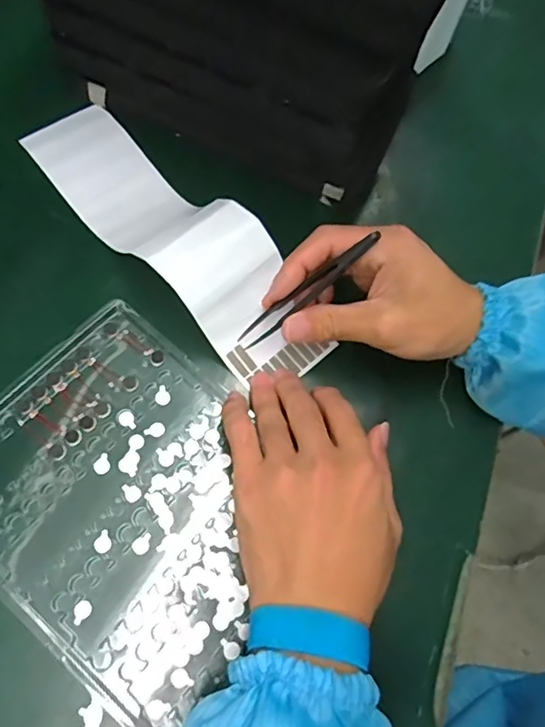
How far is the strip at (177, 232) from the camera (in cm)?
37.6
